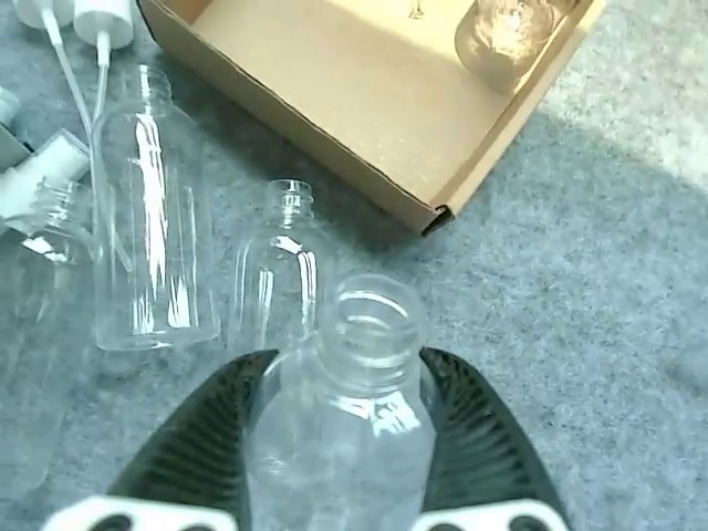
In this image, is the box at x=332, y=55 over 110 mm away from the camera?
yes
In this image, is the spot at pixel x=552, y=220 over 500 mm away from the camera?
no
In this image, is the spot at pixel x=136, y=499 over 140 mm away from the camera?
no
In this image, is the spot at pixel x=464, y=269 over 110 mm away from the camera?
yes
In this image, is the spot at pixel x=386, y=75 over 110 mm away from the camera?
yes
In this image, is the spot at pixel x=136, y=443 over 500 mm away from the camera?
no
